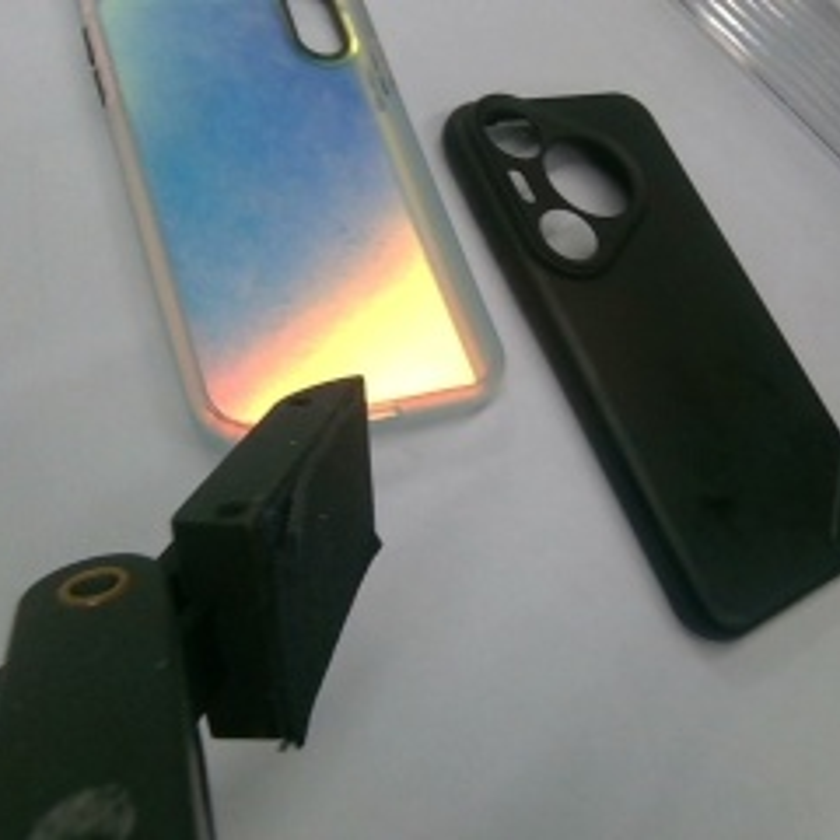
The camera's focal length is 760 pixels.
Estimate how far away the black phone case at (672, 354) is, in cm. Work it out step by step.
Real span ≈ 16.2 cm
Edges: (542, 98), (795, 597)
Span in pixels = √((795 - 542)² + (597 - 98)²) = 559 px
Distance from the camera = focal length · real span / span in pixels = 760 · 16.2 / 559 = 22.0 cm
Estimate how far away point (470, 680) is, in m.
0.163
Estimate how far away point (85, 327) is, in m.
0.162
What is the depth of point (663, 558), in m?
0.187
